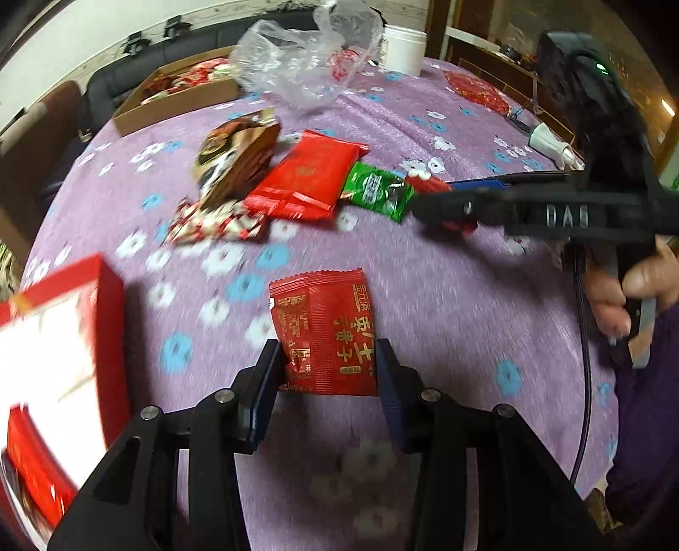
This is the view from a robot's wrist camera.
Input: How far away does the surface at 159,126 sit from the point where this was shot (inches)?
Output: approx. 9.8 in
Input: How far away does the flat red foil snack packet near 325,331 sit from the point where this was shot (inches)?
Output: approx. 4.7 in
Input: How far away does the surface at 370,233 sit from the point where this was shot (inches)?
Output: approx. 6.5 in
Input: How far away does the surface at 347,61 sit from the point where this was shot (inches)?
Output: approx. 10.1 in
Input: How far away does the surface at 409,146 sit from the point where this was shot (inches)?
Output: approx. 8.8 in
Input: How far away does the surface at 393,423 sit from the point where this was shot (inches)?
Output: approx. 2.9 in
